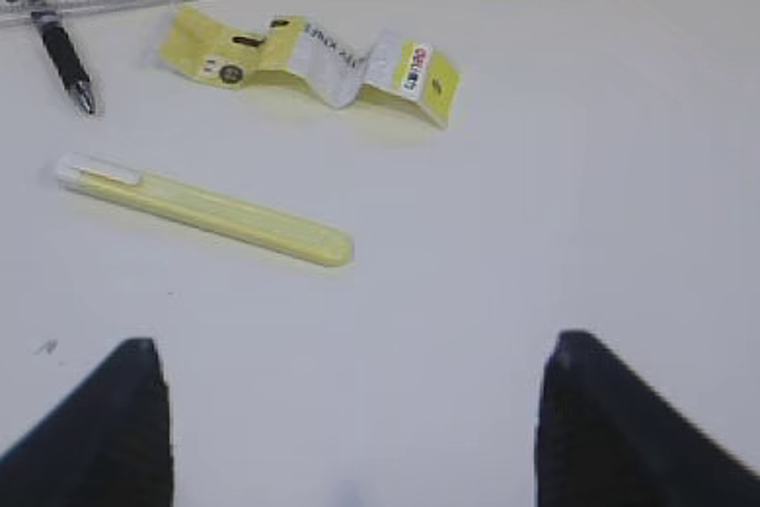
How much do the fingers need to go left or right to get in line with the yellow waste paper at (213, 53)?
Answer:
left 5.9 centimeters
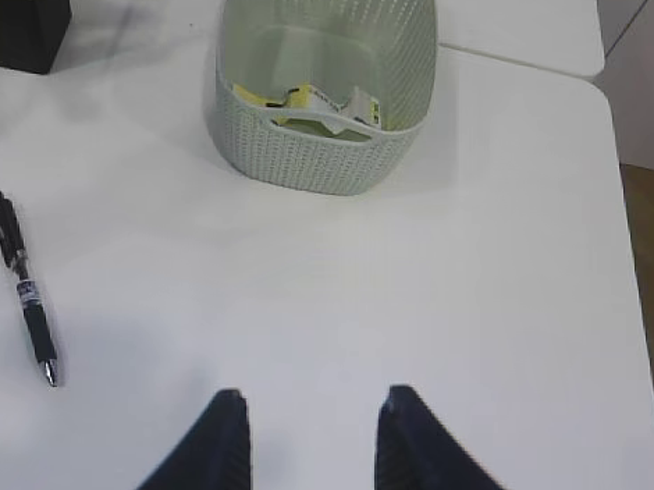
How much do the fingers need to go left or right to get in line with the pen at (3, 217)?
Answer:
left 19.7 centimeters
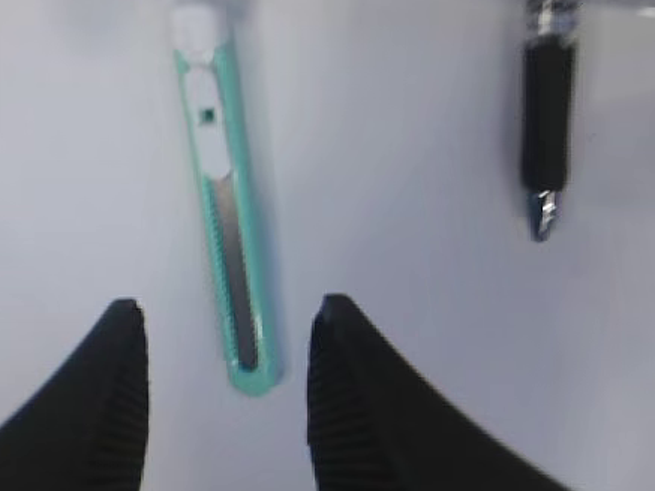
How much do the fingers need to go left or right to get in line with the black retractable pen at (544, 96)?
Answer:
right 8.1 centimeters
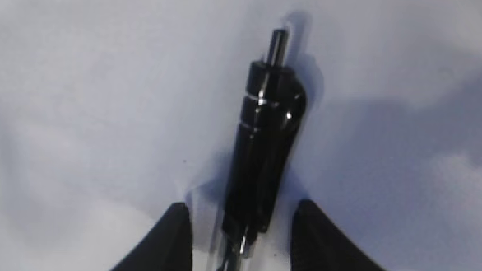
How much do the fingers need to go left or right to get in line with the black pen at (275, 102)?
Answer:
right 0.9 centimeters
